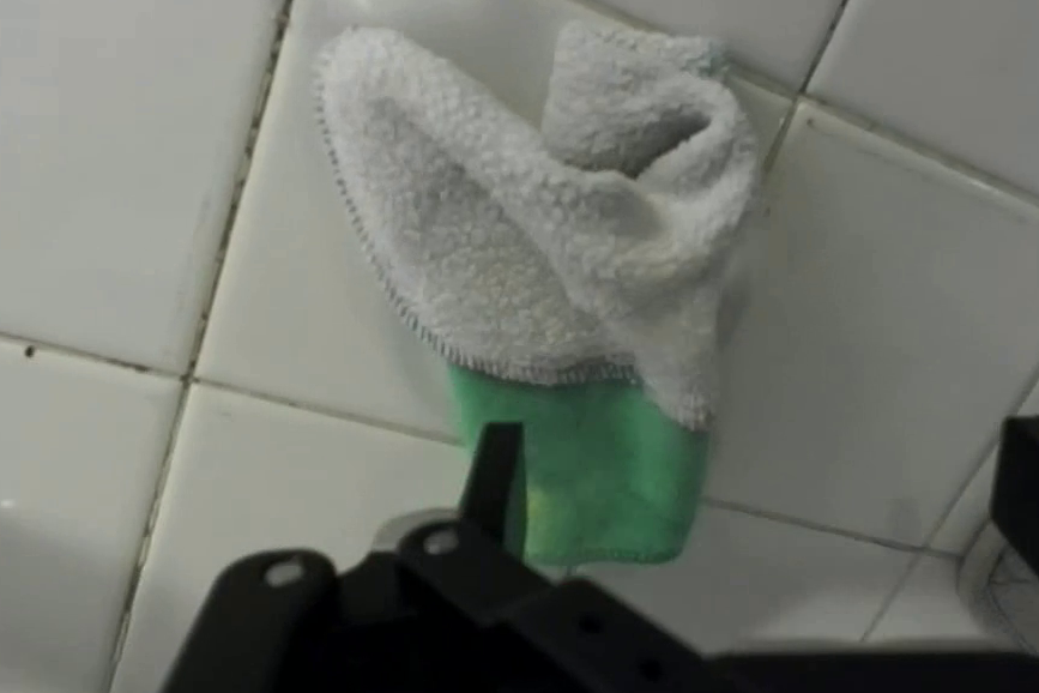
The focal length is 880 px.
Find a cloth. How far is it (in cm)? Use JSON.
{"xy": [550, 237], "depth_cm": 18.0}
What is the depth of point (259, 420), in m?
0.21
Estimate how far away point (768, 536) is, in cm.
26.6
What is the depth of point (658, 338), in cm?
19.9
